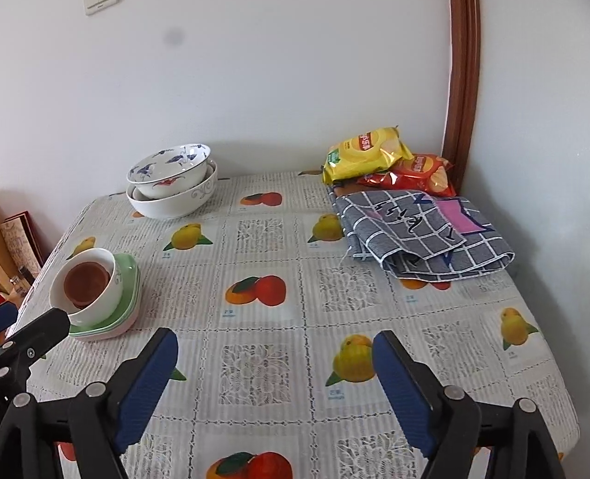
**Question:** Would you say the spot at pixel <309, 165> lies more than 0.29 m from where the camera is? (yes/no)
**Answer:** Yes

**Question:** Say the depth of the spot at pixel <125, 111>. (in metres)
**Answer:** 0.533

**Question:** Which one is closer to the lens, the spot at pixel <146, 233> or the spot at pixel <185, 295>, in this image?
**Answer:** spot at pixel <185, 295>

